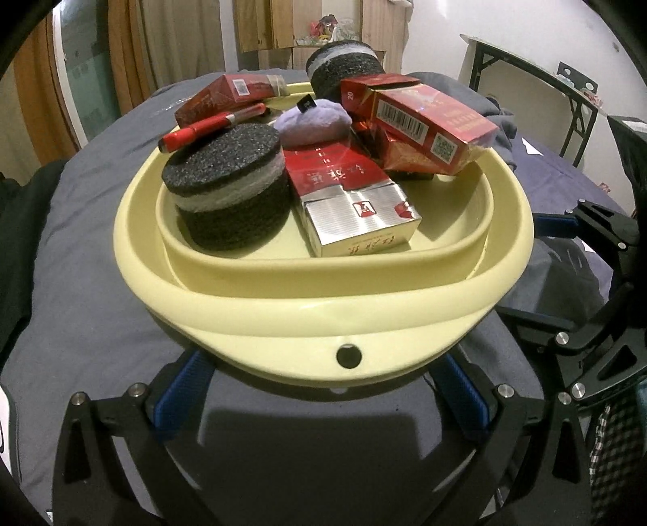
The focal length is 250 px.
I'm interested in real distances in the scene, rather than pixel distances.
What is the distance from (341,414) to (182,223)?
13.8 centimetres

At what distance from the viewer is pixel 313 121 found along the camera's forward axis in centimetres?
14.1

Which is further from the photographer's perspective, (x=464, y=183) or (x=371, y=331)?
(x=464, y=183)

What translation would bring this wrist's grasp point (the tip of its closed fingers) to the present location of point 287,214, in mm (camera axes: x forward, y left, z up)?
(16, 19, 72)

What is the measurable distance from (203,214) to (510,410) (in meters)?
0.156

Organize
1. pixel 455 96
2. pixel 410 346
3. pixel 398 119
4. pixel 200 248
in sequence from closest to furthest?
1. pixel 410 346
2. pixel 398 119
3. pixel 200 248
4. pixel 455 96

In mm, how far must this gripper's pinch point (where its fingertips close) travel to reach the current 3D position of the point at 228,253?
73

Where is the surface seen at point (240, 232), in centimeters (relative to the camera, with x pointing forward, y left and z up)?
(13.1, 4.3, 2.4)

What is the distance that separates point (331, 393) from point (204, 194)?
0.345 feet

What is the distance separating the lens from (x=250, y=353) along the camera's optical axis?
7.2cm

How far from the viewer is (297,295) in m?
0.108

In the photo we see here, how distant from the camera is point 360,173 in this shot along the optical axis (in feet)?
0.449

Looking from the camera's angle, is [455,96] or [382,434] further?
[455,96]

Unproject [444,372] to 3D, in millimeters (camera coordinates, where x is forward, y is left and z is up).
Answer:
(91, -53, -40)

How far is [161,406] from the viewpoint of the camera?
6.3 centimetres

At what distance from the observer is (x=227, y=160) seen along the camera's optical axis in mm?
106

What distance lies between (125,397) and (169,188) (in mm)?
97

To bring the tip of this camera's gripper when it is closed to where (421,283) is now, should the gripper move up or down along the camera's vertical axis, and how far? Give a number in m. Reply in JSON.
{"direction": "up", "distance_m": 0.032}

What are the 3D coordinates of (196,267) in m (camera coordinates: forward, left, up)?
(0.109, 0.058, 0.004)

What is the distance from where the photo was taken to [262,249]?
14.0 cm

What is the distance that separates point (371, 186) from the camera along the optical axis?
13.1 centimetres

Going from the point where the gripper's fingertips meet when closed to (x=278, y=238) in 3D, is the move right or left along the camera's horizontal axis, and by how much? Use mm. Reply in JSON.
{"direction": "left", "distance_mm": 23}

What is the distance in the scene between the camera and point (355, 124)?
0.148 metres

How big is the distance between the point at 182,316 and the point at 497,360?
0.435 feet

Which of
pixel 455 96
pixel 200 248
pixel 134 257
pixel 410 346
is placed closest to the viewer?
pixel 410 346
